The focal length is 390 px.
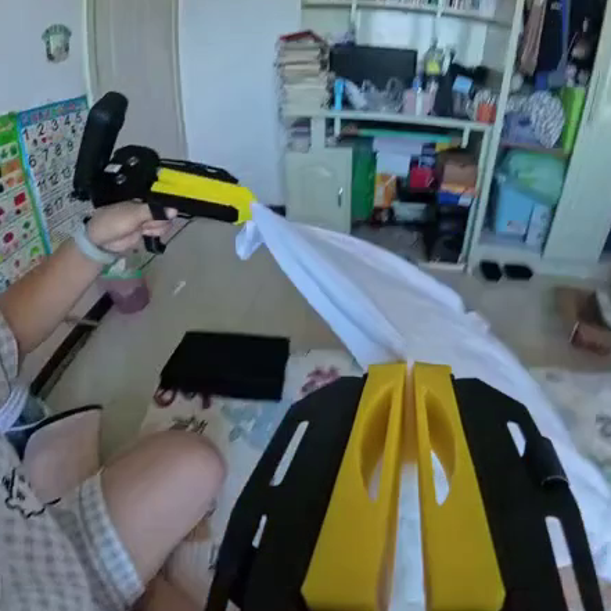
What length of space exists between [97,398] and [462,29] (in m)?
2.96

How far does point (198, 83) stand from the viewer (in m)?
2.77

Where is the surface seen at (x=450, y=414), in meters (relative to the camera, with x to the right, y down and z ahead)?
(0.035, 0.026, 0.088)

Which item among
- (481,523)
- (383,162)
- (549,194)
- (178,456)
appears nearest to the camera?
(481,523)

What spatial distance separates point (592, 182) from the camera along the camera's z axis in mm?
1892

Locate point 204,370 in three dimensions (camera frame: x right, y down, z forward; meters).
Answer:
(-0.259, 0.155, 0.979)

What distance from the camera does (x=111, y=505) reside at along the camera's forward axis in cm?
54.8

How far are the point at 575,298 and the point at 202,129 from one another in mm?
2888

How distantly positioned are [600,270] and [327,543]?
2.88 metres

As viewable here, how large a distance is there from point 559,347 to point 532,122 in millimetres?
1306

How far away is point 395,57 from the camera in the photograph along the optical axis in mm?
2170

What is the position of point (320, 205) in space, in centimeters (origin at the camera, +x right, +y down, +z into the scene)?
(8.0, -63.7, 250.0)

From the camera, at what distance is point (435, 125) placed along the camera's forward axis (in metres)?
2.15

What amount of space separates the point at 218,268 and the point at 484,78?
2.05 meters

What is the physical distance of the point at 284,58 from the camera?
2.05m

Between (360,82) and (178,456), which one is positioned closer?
(178,456)

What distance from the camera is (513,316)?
1.94 metres

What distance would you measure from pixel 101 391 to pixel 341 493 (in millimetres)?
2012

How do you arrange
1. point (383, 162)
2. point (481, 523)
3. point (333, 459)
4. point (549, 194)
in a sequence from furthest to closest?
point (383, 162) > point (549, 194) > point (333, 459) > point (481, 523)

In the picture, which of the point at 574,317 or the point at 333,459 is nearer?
the point at 333,459

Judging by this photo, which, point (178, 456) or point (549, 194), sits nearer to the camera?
point (178, 456)

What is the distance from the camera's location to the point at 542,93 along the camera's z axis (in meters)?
1.82

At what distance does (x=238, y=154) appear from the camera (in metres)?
3.03
